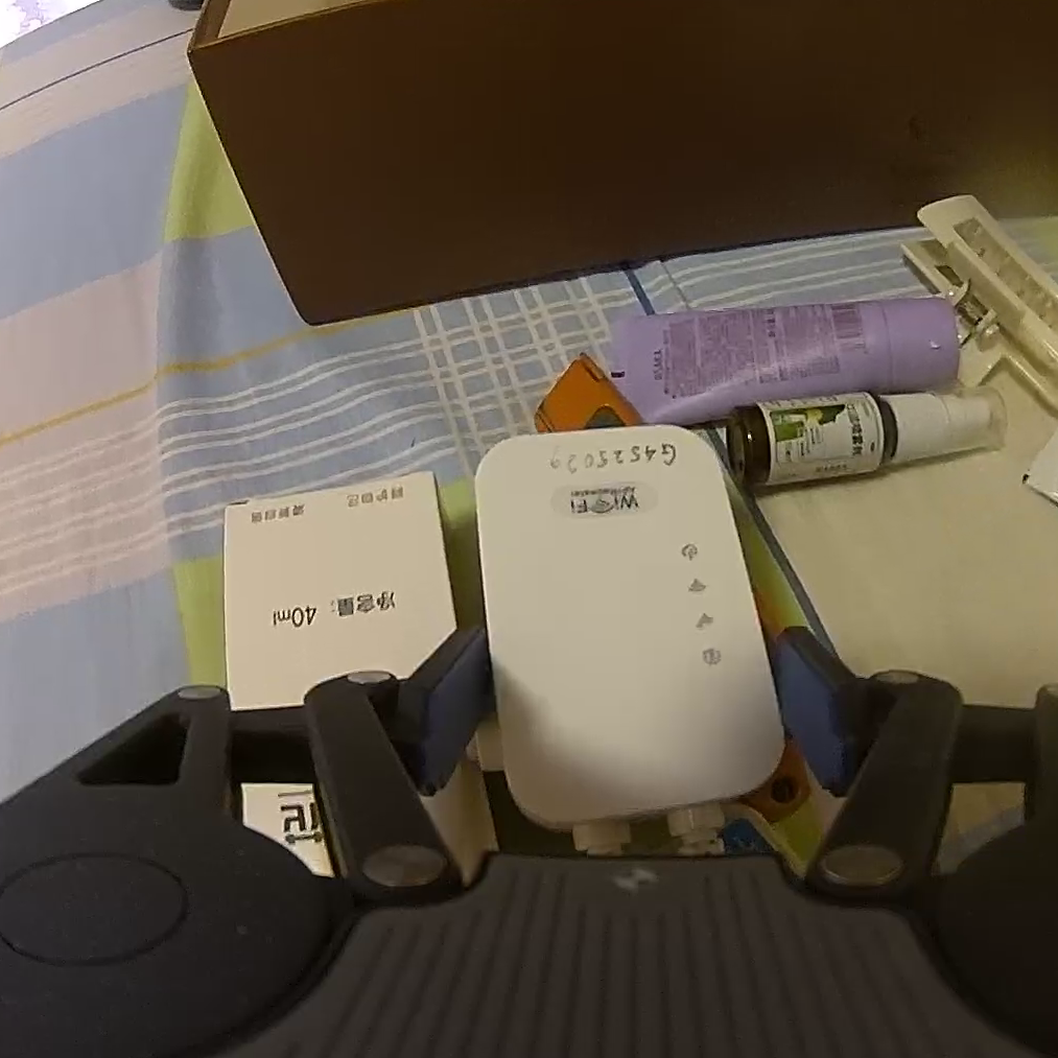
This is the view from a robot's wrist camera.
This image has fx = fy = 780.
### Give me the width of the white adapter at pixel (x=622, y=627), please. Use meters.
0.051 meters

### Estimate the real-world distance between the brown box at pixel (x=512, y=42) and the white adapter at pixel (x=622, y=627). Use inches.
5.9 inches

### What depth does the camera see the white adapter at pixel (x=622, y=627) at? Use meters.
0.146 meters

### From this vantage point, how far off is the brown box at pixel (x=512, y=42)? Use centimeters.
18.5 centimeters

